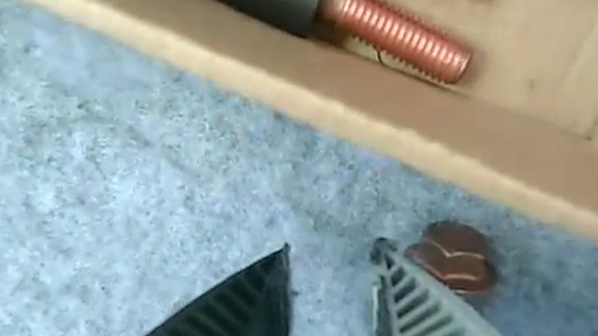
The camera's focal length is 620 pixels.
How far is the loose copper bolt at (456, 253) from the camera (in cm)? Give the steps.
Real span ≈ 1.8 cm
Opposite edges: (424, 231), (495, 281)
Span in the image = √((495 - 424)² + (281 - 231)²) = 87 px
Depth = focal length × real span / span in the image = 620 × 1.8 / 87 = 12.8 cm
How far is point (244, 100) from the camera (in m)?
0.142
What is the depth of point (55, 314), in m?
0.166
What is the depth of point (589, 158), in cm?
11.5
